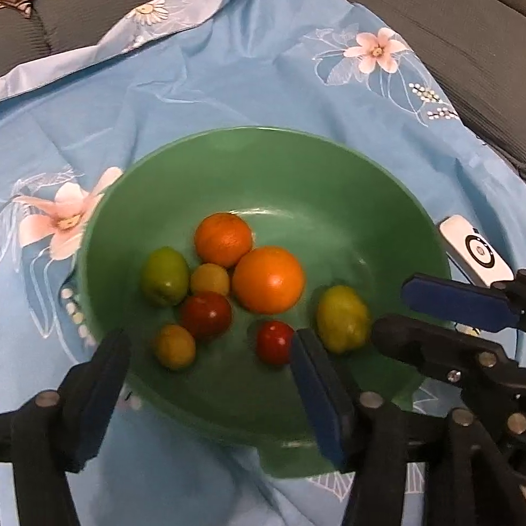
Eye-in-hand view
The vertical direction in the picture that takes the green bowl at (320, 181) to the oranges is down.
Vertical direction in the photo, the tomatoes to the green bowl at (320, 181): up.
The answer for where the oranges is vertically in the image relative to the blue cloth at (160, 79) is down.
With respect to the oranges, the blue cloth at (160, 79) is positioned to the left in the frame.
